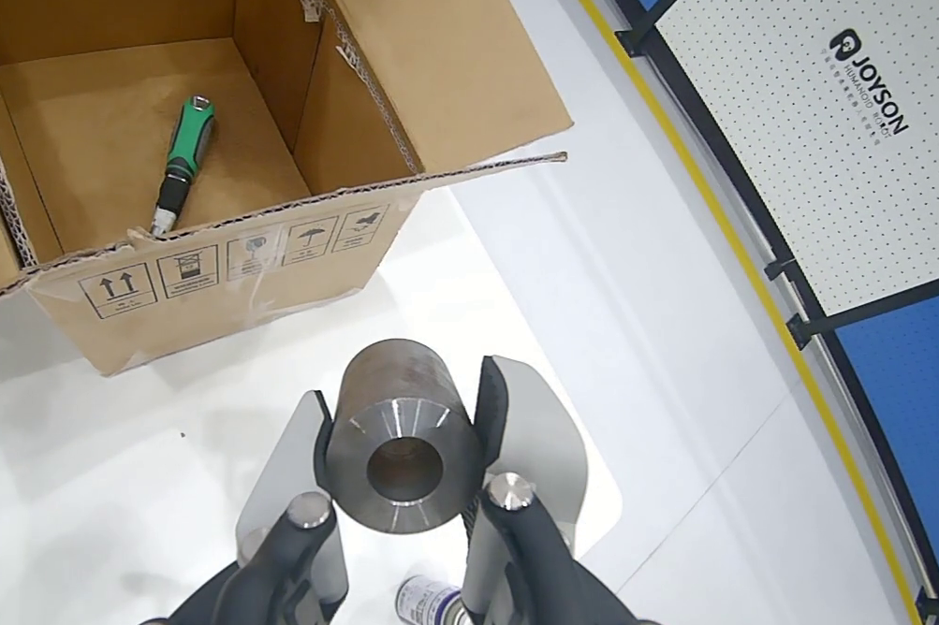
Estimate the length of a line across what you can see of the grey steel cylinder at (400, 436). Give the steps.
Real size: about 3.4 cm
Edges: (327, 468), (464, 409)
Apparent size = sqrt((464 - 327)^2 + (468 - 409)^2) = 149 px
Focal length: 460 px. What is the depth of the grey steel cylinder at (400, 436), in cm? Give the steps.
Distance = focal length * real size / apparent size = 460 * 3.4 / 149 = 10.5 cm
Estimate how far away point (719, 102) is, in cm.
182.7
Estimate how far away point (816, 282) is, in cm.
182.1
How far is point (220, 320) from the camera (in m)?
0.354
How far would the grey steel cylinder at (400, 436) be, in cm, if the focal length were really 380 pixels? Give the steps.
Distance = focal length * real size / apparent size = 380 * 3.4 / 149 = 8.7 cm
